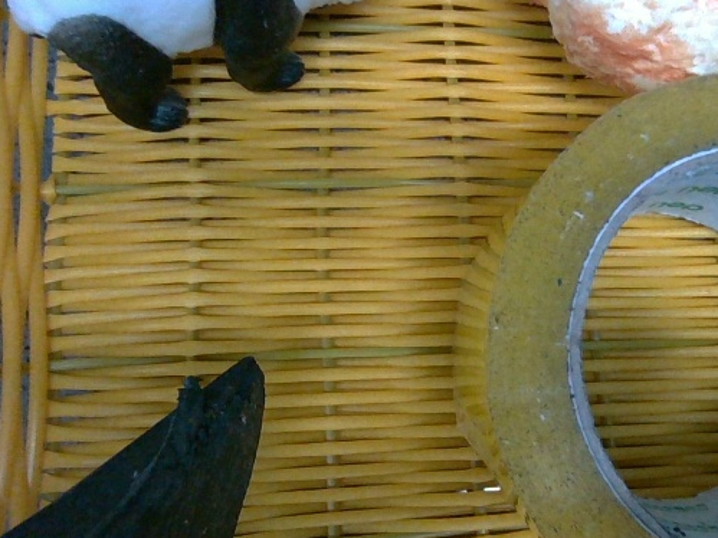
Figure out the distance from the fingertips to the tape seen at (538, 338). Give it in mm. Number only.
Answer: 10
